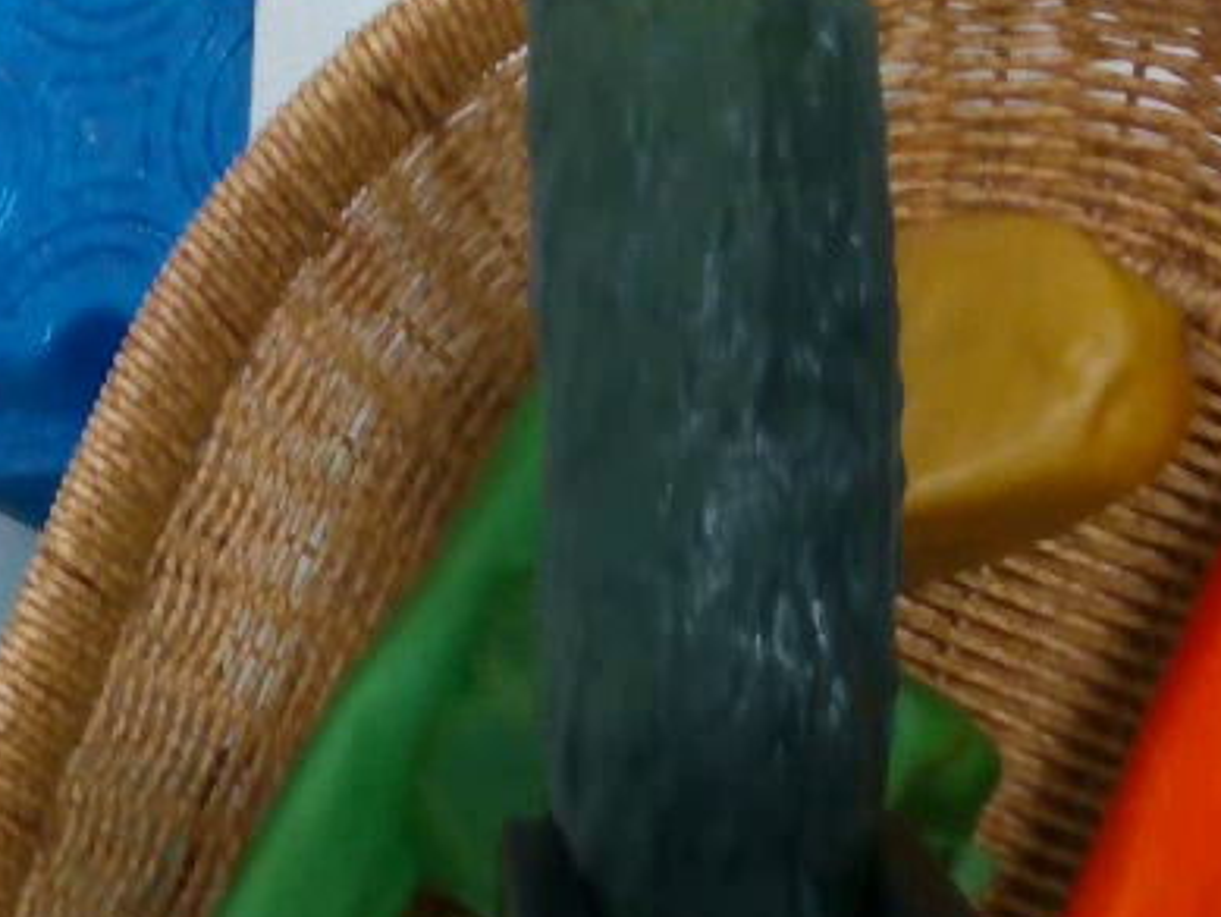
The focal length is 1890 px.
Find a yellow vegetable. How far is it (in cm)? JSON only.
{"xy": [1046, 372], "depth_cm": 28.4}
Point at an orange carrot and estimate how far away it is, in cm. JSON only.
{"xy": [1194, 880], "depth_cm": 28.4}
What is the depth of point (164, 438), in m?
0.33
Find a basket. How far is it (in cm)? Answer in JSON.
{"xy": [328, 362], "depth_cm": 34.9}
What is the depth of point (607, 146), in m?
0.17
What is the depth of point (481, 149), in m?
0.34
